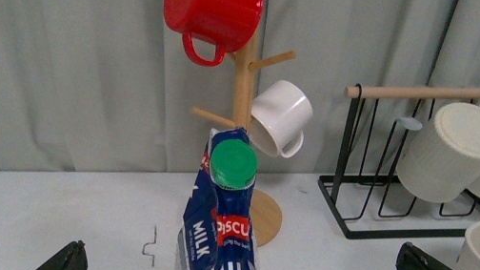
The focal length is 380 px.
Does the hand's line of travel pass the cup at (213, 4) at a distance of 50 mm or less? yes
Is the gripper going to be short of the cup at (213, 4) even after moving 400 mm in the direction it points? no
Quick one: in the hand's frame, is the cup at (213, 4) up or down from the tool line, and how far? 26 mm up
